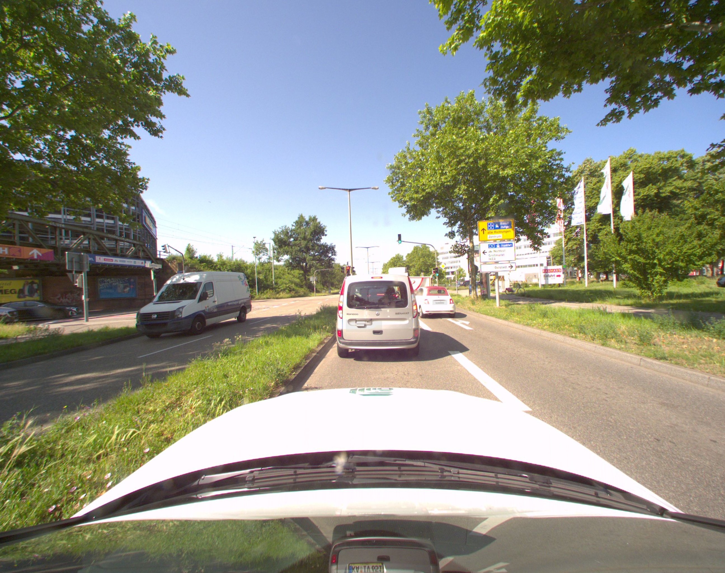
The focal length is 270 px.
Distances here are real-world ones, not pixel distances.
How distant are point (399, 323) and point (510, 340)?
12.4ft

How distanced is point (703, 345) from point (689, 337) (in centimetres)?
133

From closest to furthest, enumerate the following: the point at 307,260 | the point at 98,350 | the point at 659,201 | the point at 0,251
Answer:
1. the point at 98,350
2. the point at 0,251
3. the point at 659,201
4. the point at 307,260

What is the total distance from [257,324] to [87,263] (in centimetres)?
1559

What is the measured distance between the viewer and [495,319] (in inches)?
436

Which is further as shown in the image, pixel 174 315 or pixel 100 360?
pixel 174 315

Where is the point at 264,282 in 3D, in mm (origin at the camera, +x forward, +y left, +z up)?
(47587, 18109, 443)

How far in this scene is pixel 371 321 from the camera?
558 centimetres

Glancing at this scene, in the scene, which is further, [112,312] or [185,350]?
[112,312]

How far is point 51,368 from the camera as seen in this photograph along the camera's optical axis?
21.3 feet

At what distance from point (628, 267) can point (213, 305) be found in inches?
842

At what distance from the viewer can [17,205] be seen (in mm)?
10820

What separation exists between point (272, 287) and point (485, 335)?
44786mm

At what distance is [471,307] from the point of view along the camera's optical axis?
1529 centimetres

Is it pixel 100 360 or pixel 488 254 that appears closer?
pixel 100 360

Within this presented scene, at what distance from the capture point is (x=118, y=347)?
352 inches

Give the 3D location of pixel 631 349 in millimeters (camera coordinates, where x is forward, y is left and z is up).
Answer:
(5371, -5219, -1264)

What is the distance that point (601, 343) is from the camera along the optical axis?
5978mm

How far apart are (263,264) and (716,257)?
5800 cm

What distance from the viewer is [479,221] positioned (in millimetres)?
15468

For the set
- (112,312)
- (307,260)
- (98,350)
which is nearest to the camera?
(98,350)

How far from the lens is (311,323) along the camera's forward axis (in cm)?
844

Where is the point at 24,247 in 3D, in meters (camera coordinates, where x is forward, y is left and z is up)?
(24.11, 30.48, 3.30)
